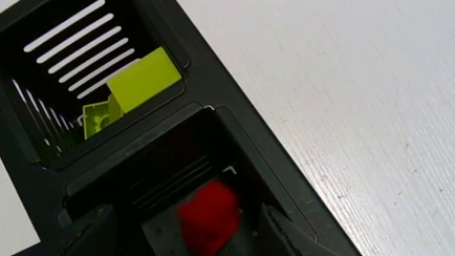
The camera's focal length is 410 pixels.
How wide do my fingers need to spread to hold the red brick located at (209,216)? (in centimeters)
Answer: 4.6cm.
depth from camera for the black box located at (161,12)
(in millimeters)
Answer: 190mm.
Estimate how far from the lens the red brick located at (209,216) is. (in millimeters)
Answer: 258mm.
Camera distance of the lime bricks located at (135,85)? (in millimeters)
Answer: 189mm.
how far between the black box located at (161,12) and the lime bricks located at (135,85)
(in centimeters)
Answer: 3.6cm.
